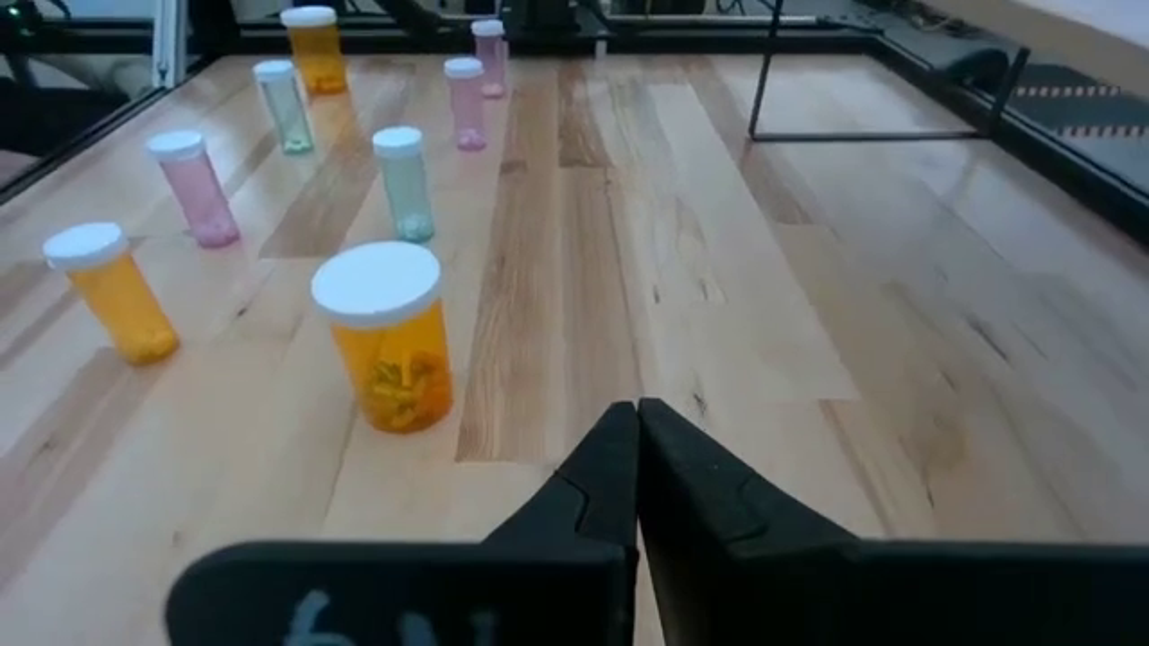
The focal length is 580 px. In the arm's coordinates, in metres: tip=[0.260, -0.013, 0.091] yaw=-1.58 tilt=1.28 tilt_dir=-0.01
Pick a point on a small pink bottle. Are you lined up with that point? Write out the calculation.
Small pink bottle: at (176, 146)
Where the gripper would land, going straight down: below the picture
Gap right in the picture ≈ -0.225 m
Gap up in the picture ≈ 0.223 m
Picture right, in the arm's axes = (cos(yaw), sin(yaw)) = (cos(-1.58), sin(-1.58)) = (-0.009, -1.000)
Picture up, in the arm's axes = (-sin(yaw), cos(yaw)) = (1.000, -0.009)
Move = gap right × picture right + gap up × picture up = -0.225 × (-0.009, -1.000) + 0.223 × (1.000, -0.009) = (0.225, 0.223) m
New position = tip + move = (0.260, -0.013) + (0.225, 0.223) = (0.485, 0.210) m
Length of the move = √(0.225² + 0.223²) = 0.317 m
Lined up (within 0.02 m)? 0.317 ≥ 0.02, so no
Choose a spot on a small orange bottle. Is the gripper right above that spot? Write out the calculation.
Small orange bottle: at (85, 250)
Where the gripper would land, going straight down: below the picture
Gap right in the picture ≈ -0.208 m
Gap up in the picture ≈ 0.124 m
Picture right, in the arm's axes = (cos(yaw), sin(yaw)) = (cos(-1.58), sin(-1.58)) = (-0.009, -1.000)
Picture up, in the arm's axes = (-sin(yaw), cos(yaw)) = (1.000, -0.009)
Move = gap right × picture right + gap up × picture up = -0.208 × (-0.009, -1.000) + 0.124 × (1.000, -0.009) = (0.126, 0.207) m
New position = tip + move = (0.260, -0.013) + (0.126, 0.207) = (0.386, 0.194) m
Length of the move = √(0.126² + 0.207²) = 0.242 m
Lined up (within 0.02 m)? 0.242 ≥ 0.02, so no
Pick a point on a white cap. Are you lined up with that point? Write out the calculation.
White cap: at (372, 284)
Where the gripper would land, going straight down: below the picture
Gap right in the picture ≈ -0.085 m
Gap up in the picture ≈ 0.096 m
Picture right, in the arm's axes = (cos(yaw), sin(yaw)) = (cos(-1.58), sin(-1.58)) = (-0.009, -1.000)
Picture up, in the arm's axes = (-sin(yaw), cos(yaw)) = (1.000, -0.009)
Move = gap right × picture right + gap up × picture up = -0.085 × (-0.009, -1.000) + 0.096 × (1.000, -0.009) = (0.097, 0.084) m
New position = tip + move = (0.260, -0.013) + (0.097, 0.084) = (0.357, 0.071) m
Length of the move = √(0.097² + 0.084²) = 0.128 m
Lined up (within 0.02 m)? 0.128 ≥ 0.02, so no
